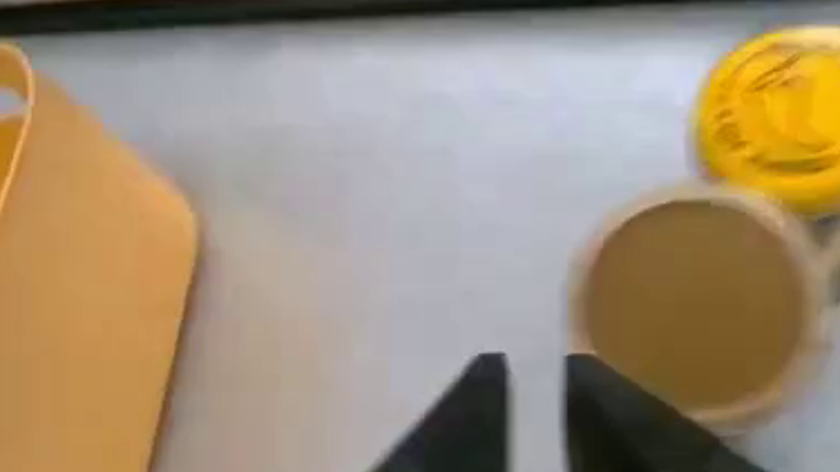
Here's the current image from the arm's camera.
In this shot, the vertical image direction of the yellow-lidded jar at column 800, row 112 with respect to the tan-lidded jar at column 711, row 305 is up.
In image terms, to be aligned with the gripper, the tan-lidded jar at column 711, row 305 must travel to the left.
